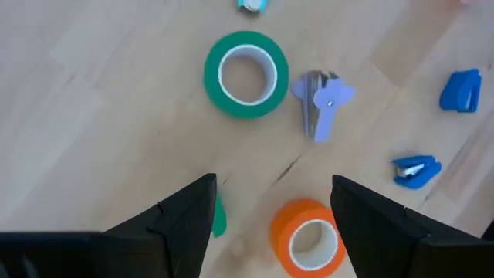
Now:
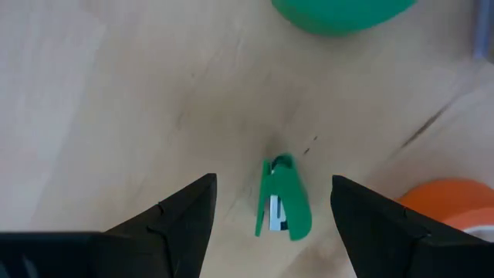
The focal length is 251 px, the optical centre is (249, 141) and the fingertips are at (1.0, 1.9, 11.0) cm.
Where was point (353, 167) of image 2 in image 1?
[252, 192]
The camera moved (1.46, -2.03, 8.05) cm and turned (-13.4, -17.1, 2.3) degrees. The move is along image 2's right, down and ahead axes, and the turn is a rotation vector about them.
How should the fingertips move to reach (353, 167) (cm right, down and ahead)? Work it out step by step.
In image 1: (252, 192)
Lens distortion: small
With the camera's turn undone = (252, 192) rotated by (13.4, 17.1, -2.3) degrees = (330, 132)
Disparity in y = 132 - 167 = -35 px
Pixels from centre = 132 - 141 = -9 px
Depth = (focal length * move down - pixels from centre * move ahead) / disparity = (251 * (-2.03) - (-9) * 8.05) / (-35) = (-509.53 - (-72.45)) / (-35) = -437.08 / (-35) = 12.5 cm
Right of the camera = (x - centre x) * depth / focal length = (353 - 249) * 12.5 / 251 = 5.2 cm
Down from the camera = (y - centre y) * depth / focal length = (167 - 141) * 12.5 / 251 = 1.3 cm
From the fingertips = (right, down, depth) - fingertips = (5.2, 1.3, 12.5) - (1.0, 1.9, 11.0) = (4.2, -0.6, 1.5) cm
Between the fingers? no
